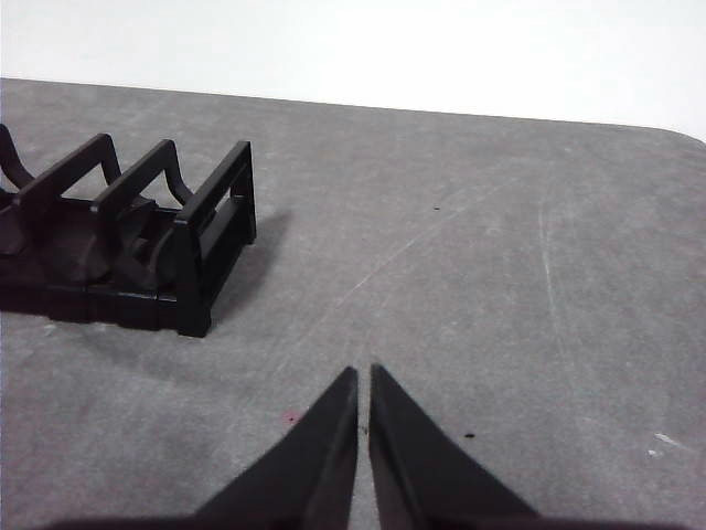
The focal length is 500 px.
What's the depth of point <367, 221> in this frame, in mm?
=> 426 mm
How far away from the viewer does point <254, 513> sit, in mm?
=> 67 mm
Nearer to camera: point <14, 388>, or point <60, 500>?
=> point <60, 500>
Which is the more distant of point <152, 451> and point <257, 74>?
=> point <257, 74>
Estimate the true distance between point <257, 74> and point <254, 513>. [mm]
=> 688 mm
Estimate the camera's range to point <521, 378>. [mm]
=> 285 mm
